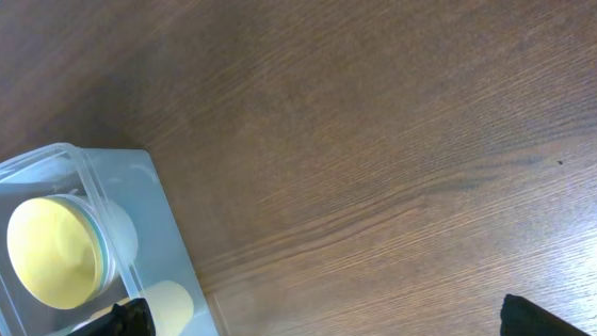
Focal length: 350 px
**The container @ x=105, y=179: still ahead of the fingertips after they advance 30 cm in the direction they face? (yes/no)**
no

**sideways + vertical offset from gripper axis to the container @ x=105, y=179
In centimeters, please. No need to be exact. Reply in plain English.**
The alignment correction needed for the container @ x=105, y=179 in the gripper's own frame is 19 cm left and 5 cm down.

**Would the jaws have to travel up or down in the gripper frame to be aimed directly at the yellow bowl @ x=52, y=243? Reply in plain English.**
In gripper coordinates, the vertical direction toward the yellow bowl @ x=52, y=243 is down.

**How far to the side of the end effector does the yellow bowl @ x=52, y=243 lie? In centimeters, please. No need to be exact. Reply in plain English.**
The off-center distance of the yellow bowl @ x=52, y=243 from the gripper centerline is 28 cm left.

